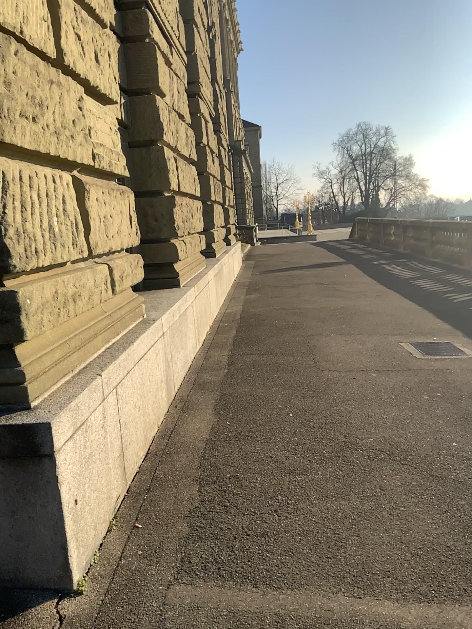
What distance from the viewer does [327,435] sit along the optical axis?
3.50 m

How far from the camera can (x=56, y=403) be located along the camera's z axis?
223 cm

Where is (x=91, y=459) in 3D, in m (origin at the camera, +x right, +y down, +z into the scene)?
(-0.64, 0.68, 2.33)

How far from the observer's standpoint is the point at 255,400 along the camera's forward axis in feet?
13.8

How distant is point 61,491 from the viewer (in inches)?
80.7

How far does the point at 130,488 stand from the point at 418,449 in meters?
1.74

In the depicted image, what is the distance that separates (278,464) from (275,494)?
34cm

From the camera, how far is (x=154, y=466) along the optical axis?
10.3 feet

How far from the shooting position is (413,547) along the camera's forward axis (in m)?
2.31

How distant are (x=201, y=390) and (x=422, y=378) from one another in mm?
1915

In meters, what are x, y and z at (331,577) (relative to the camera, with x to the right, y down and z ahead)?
(0.40, 1.10, 2.14)

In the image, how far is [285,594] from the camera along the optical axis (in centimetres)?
205

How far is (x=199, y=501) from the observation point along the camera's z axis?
108 inches

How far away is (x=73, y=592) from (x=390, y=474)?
1749mm

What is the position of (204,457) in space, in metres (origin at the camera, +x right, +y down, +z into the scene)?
(-0.19, 0.93, 3.26)

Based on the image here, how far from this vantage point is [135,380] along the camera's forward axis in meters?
3.10

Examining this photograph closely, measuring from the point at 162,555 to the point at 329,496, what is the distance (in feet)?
3.03
